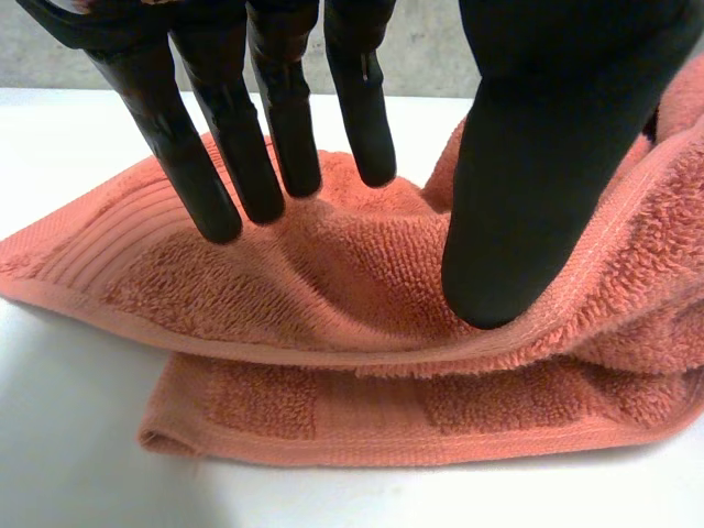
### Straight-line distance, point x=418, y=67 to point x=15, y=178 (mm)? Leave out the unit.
748

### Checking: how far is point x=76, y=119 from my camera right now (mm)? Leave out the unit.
390

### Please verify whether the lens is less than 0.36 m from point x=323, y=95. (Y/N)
N

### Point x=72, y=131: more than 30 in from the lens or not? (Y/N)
N

